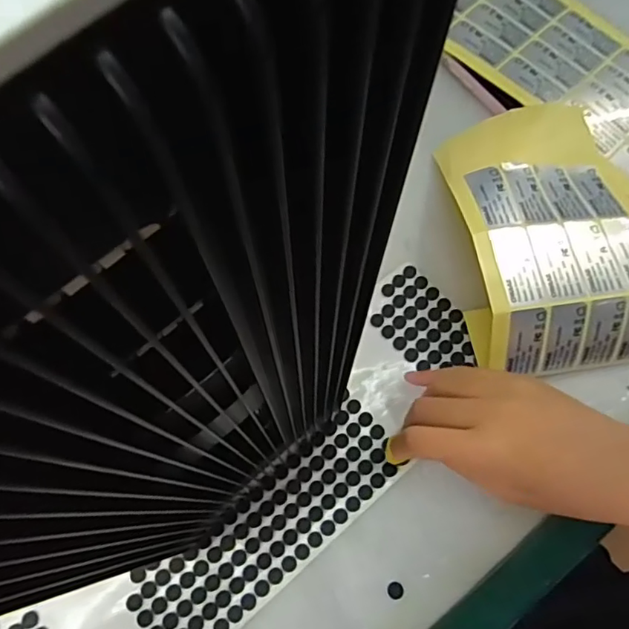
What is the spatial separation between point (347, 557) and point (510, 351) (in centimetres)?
16.8

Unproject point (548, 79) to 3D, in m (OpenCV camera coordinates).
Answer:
(0.185, -0.186, 0.449)

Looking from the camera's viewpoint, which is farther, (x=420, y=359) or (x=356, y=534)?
(x=420, y=359)

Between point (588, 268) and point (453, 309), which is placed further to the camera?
point (453, 309)

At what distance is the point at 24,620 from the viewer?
33.0 cm

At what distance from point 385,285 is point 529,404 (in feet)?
0.460

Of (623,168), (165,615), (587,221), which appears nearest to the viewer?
(165,615)

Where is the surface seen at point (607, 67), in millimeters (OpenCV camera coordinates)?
(237, -199, 459)

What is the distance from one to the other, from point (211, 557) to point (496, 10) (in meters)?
0.481

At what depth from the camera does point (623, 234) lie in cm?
37.1

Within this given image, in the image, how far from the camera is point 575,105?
44.0 centimetres

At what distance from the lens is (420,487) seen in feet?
1.189

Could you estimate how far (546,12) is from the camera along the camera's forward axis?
1.565ft

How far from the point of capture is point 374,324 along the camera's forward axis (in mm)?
398

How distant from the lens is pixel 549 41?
1.520ft

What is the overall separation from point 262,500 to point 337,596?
74mm

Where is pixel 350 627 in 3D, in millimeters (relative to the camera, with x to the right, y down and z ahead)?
(21, 189, 329)

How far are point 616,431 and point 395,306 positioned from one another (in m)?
0.158

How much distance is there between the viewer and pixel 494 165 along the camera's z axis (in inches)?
15.62

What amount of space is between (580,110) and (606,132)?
26mm

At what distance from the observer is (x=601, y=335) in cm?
36.6

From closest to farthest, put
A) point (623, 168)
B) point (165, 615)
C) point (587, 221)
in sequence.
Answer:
1. point (165, 615)
2. point (587, 221)
3. point (623, 168)

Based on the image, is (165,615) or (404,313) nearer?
(165,615)
